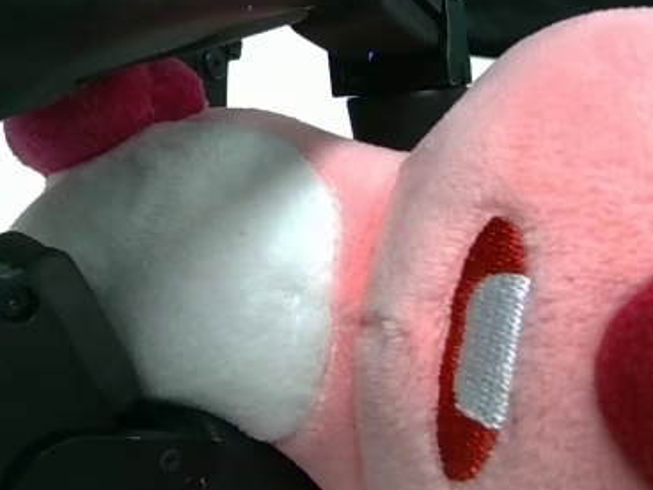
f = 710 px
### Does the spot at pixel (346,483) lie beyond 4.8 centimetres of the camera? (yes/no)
yes

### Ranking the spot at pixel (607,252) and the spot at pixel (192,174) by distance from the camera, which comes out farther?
the spot at pixel (192,174)

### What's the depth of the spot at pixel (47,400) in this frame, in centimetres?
8.1 centimetres

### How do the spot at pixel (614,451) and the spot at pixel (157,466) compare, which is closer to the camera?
the spot at pixel (614,451)

